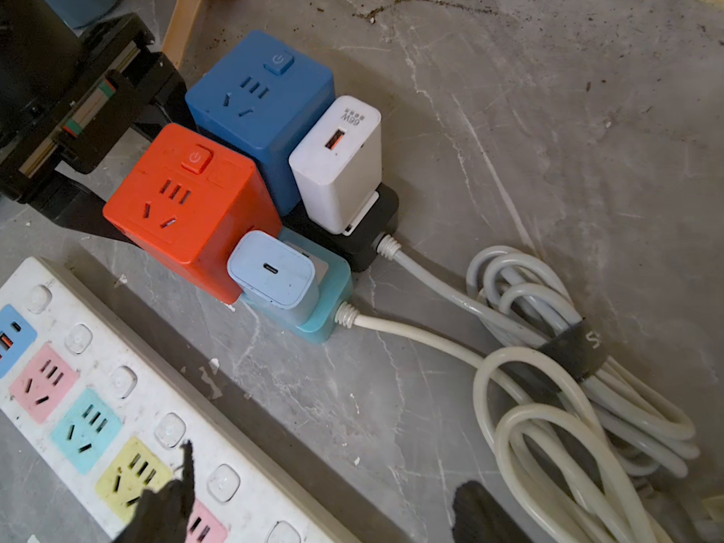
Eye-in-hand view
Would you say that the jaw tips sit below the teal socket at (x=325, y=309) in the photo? yes
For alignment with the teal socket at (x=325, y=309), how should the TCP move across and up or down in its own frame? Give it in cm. right 0.6 cm and down 2.0 cm
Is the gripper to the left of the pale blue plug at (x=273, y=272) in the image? no
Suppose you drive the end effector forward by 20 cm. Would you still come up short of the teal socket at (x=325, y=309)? no
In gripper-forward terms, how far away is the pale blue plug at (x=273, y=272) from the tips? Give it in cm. 10.2 cm
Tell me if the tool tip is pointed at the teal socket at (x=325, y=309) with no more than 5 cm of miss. yes
